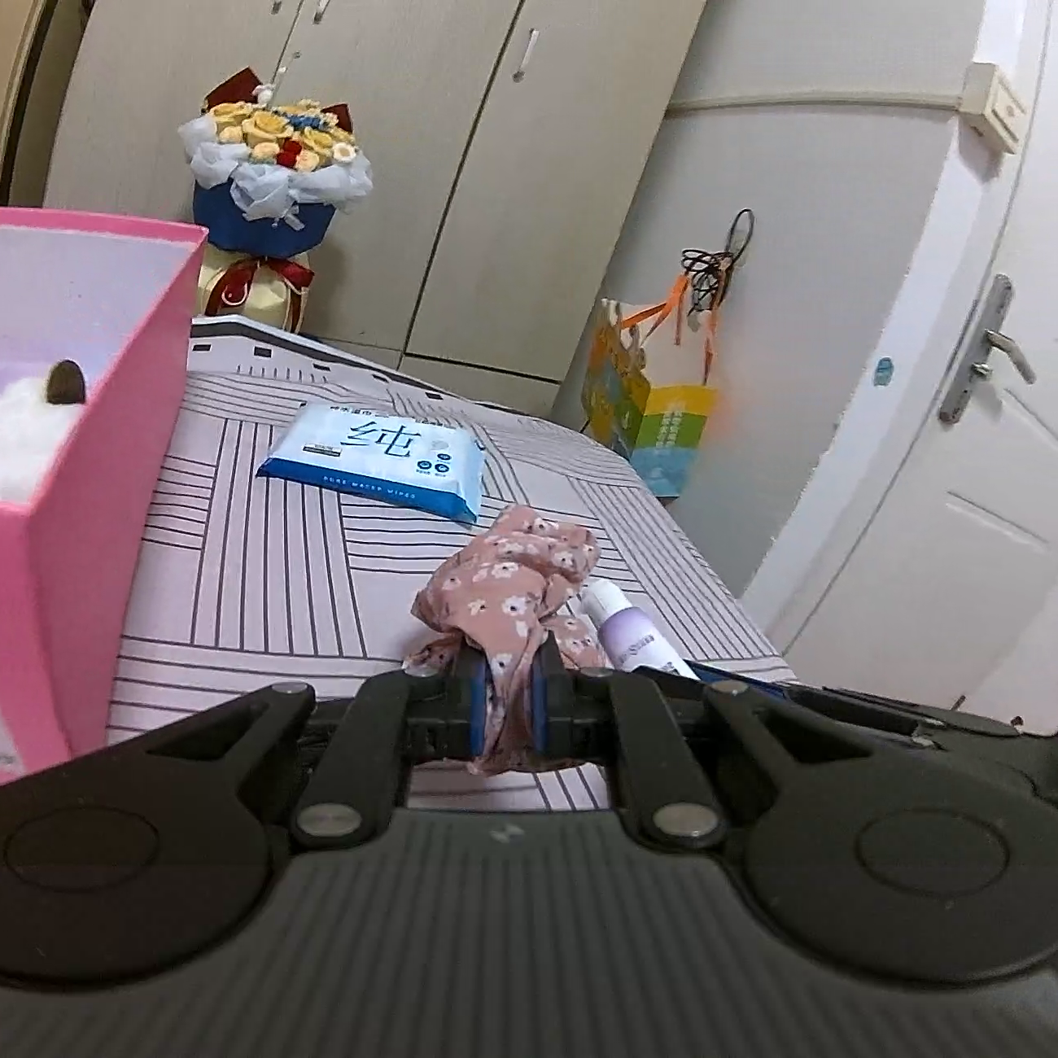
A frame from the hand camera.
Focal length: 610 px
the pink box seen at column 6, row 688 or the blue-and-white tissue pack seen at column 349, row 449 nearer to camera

The pink box

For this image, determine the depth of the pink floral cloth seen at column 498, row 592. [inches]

5.5 inches

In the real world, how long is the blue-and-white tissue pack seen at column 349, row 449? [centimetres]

11.9 centimetres

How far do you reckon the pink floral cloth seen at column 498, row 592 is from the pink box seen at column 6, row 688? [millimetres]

122 millimetres

